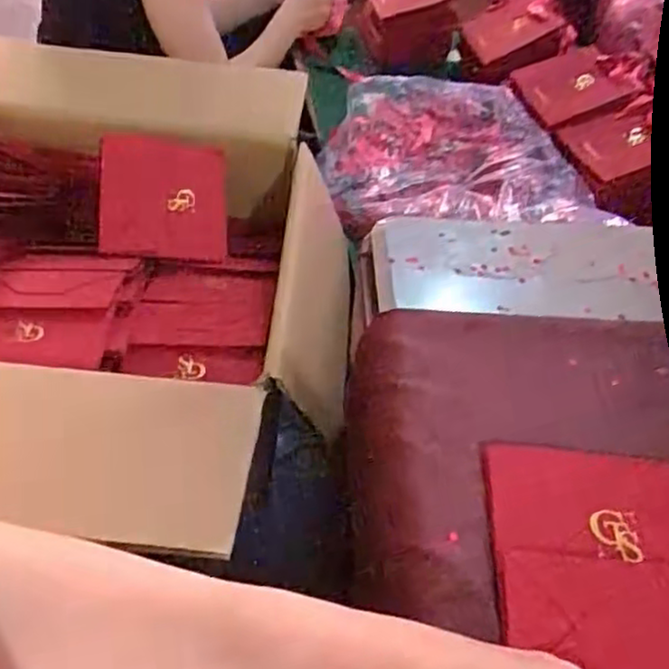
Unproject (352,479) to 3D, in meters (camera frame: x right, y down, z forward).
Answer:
(0.011, 0.090, 0.435)

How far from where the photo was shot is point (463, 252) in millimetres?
547

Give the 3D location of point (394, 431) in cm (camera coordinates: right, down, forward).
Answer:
(3.8, 6.1, 44.4)

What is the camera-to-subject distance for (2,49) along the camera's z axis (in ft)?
3.052

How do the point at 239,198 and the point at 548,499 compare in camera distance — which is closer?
the point at 548,499

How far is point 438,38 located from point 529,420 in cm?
97.1

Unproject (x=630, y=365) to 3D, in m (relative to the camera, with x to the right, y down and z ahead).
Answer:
(0.204, 0.022, 0.484)

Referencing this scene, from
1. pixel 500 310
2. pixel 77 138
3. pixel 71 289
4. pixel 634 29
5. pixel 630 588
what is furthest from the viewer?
pixel 634 29

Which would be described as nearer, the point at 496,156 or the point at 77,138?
the point at 77,138

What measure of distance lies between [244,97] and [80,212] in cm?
32.1

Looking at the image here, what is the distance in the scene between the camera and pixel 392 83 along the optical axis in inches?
39.24

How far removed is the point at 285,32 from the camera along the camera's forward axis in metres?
1.215

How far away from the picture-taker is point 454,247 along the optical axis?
0.549 metres

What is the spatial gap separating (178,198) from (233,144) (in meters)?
0.114

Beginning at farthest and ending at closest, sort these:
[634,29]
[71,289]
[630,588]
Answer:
[634,29] → [71,289] → [630,588]

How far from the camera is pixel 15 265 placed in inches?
28.33

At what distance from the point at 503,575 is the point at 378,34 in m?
1.082

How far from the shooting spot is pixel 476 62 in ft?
3.836

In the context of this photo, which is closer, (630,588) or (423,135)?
(630,588)

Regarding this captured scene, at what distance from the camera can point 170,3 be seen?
3.512 ft

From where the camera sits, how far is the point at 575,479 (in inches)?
16.47

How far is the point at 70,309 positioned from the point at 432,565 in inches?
17.09
